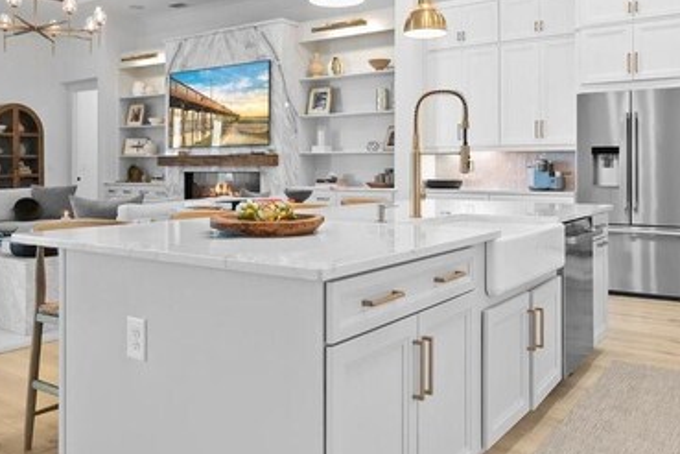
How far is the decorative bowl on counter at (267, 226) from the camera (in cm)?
220.1
